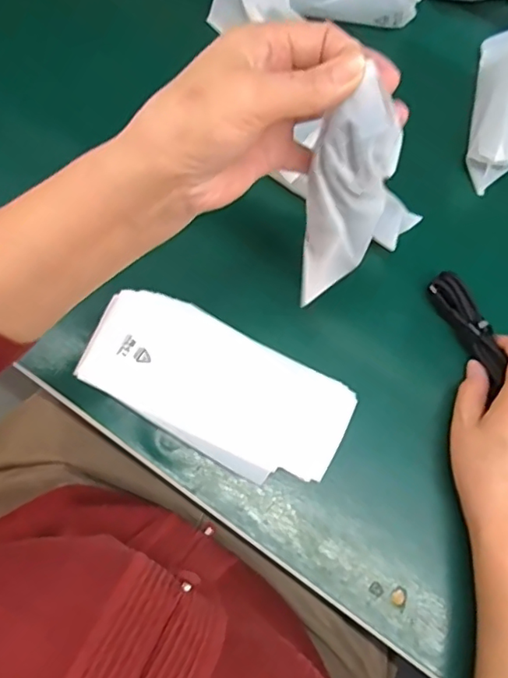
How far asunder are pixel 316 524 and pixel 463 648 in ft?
0.406

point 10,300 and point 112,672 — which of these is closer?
point 112,672

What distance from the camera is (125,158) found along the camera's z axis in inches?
9.79

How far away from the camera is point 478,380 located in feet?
1.335

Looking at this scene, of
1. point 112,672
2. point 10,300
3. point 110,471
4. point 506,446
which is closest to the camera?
point 112,672

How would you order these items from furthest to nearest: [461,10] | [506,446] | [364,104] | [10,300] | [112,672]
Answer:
[461,10]
[506,446]
[10,300]
[364,104]
[112,672]

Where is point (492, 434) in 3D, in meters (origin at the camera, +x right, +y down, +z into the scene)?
(0.163, 0.065, 0.371)

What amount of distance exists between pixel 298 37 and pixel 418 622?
14.72 inches

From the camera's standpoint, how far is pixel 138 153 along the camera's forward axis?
24.7 centimetres

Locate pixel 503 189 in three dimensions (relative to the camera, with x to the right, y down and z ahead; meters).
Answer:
(0.223, -0.133, 0.484)

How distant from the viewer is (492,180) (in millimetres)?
475

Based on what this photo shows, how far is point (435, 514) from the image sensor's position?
39.7 centimetres

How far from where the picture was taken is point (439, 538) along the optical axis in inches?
15.36

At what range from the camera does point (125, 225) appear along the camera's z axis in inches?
10.65

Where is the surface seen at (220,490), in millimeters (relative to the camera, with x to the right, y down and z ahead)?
(-24, 111, 399)

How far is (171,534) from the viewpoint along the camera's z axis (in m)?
0.392

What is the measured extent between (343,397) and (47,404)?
29.3 cm

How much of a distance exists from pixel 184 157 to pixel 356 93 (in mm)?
86

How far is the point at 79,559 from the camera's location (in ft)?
0.837

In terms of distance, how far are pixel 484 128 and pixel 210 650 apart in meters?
0.448

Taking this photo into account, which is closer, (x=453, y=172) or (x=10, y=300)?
(x=10, y=300)

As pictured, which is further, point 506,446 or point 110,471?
point 110,471

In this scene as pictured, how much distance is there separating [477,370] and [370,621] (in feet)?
0.648
